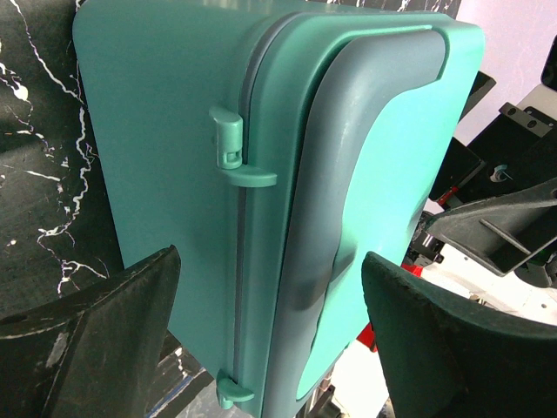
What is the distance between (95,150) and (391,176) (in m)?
0.166

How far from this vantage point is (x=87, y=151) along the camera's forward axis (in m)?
0.197

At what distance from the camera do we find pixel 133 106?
14.5cm

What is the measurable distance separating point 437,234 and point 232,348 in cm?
14.2

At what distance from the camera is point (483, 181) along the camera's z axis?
273mm

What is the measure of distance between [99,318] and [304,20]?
0.312 ft

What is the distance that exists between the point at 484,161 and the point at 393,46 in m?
0.219

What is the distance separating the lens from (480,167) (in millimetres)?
273

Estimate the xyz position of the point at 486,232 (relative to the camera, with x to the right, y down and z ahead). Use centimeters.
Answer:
(14.1, 1.4, 22.3)

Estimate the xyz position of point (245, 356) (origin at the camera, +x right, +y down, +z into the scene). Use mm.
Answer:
(-12, 67, 156)

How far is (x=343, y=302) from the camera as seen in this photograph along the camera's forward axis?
16.8cm

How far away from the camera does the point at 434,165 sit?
19.4 centimetres

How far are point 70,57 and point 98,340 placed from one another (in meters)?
0.152

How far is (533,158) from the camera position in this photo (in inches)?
9.66

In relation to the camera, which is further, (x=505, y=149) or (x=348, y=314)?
(x=505, y=149)

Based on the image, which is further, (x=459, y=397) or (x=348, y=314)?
(x=348, y=314)

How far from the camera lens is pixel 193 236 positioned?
0.151 metres

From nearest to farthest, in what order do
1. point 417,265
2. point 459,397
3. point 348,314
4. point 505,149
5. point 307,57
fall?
point 459,397 → point 307,57 → point 348,314 → point 505,149 → point 417,265

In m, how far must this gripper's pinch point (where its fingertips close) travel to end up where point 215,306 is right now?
0.038

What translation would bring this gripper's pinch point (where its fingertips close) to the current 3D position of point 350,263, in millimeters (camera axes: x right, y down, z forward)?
(36, 4, 0)

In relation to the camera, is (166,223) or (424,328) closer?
(424,328)

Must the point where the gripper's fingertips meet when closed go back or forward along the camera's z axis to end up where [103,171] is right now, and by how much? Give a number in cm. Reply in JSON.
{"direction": "forward", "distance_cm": 5.0}

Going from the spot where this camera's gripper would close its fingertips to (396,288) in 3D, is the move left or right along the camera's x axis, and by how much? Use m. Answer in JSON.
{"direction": "right", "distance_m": 0.040}

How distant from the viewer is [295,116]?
0.308 feet

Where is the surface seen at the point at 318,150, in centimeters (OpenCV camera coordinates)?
(1.3, -1.7, 9.5)

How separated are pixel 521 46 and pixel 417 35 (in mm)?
634

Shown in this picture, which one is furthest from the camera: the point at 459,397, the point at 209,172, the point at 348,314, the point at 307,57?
the point at 348,314
